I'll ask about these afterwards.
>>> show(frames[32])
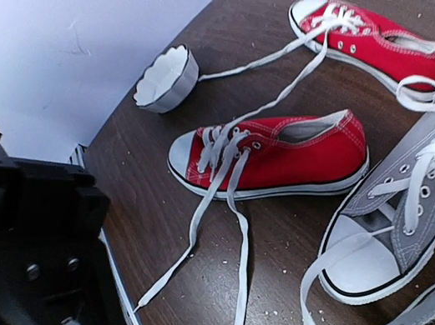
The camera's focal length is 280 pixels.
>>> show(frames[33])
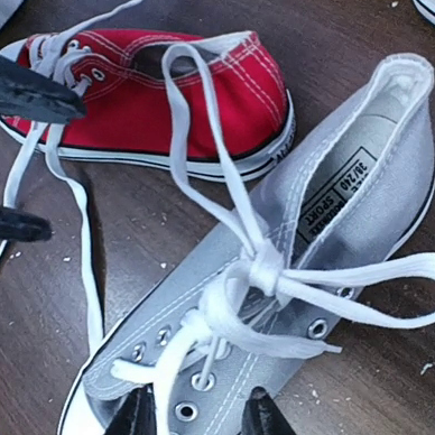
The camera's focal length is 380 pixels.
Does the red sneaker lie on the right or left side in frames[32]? Right.
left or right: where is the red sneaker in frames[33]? Left.
